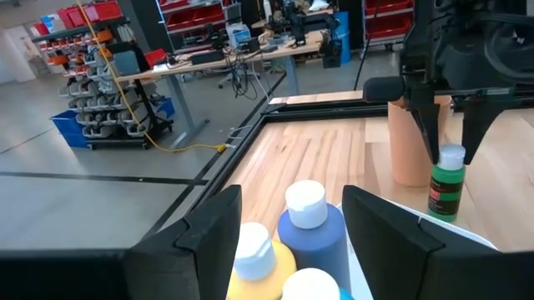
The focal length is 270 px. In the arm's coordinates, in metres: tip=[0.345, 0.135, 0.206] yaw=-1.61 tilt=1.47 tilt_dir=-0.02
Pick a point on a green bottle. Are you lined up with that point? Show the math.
Green bottle: at (445, 182)
Going straight down, the gripper lands at: (313, 293)
Offset right in the picture ~ 0.169 m
Offset up in the picture ~ 0.174 m
Picture right, in the arm's axes = (cos(yaw), sin(yaw)) = (cos(-1.61), sin(-1.61)) = (-0.039, -0.999)
Picture up, in the arm's axes = (-sin(yaw), cos(yaw)) = (0.999, -0.039)
Move = offset right * picture right + offset up * picture up = 0.169 * (-0.039, -0.999) + 0.174 * (0.999, -0.039) = (0.167, -0.176) m
Goal = tip + move = (0.345, 0.135) + (0.167, -0.176) = (0.512, -0.041) m
Length of the move = sqrt(0.167**2 + (-0.176)**2) = 0.243 m
Lined up (within 0.02 m)? 0.243 >= 0.02, so no
